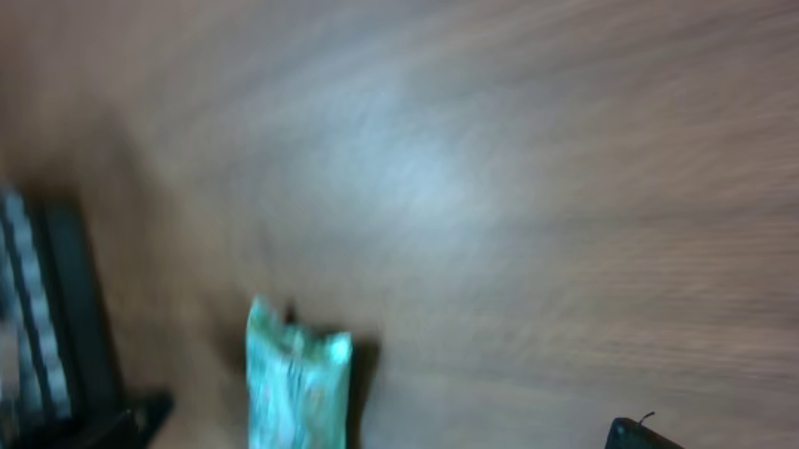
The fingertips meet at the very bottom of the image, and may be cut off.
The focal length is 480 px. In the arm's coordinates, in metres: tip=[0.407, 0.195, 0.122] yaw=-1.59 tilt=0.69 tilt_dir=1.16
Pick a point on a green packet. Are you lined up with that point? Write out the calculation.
Green packet: at (298, 360)
Where the gripper would land if lowered straight down: (566, 303)
Error right in the image ≈ -0.137 m
Error up in the image ≈ -0.053 m
Image right, in the arm's axes = (cos(yaw), sin(yaw)) = (cos(-1.59), sin(-1.59)) = (-0.019, -1.000)
Image up, in the arm's axes = (-sin(yaw), cos(yaw)) = (1.000, -0.019)
Move = error right × image right + error up × image up = -0.137 × (-0.019, -1.000) + (-0.053) × (1.000, -0.019) = (-0.050, 0.138) m
New position = tip + move = (0.407, 0.195) + (-0.050, 0.138) = (0.357, 0.333) m
Distance to move = √((-0.050)² + 0.138²) = 0.147 m
Lined up (within 0.02 m)? 0.147 ≥ 0.02, so no
